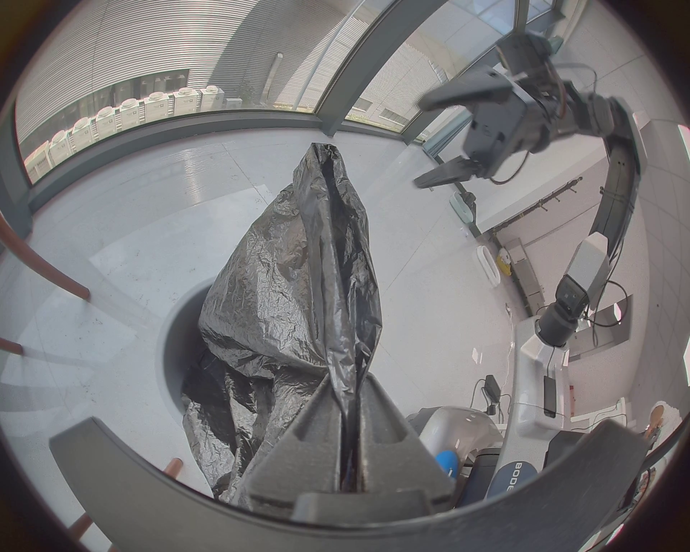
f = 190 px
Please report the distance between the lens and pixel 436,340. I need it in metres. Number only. 0.772
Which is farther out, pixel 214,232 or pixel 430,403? pixel 430,403
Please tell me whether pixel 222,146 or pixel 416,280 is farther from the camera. pixel 416,280
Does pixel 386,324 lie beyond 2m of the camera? no
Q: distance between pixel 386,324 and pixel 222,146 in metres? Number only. 0.905
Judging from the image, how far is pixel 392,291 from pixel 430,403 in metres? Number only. 0.477
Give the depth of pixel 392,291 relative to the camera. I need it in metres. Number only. 0.737
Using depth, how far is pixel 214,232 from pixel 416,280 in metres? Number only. 0.818
